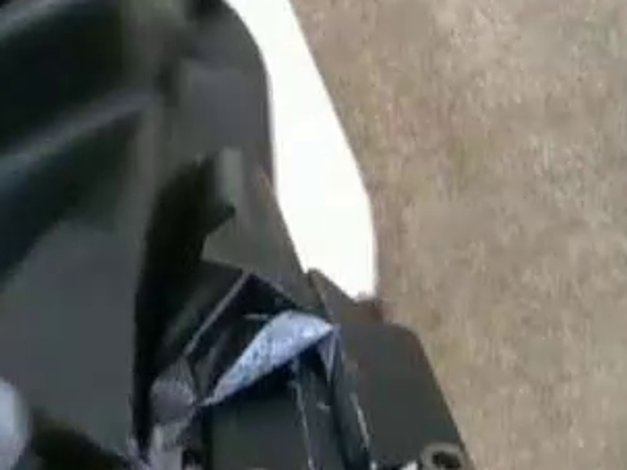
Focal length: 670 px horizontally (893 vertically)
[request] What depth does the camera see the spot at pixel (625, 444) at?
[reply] 37.9 centimeters or so.
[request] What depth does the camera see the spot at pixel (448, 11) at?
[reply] 46.7 centimeters or so.
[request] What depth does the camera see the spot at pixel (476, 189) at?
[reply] 43.6 centimeters or so.
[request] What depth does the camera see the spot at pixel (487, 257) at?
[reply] 42.6 centimeters or so.
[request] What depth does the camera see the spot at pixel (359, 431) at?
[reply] 9.9 centimeters or so.
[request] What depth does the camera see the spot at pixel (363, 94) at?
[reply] 47.7 centimeters or so.
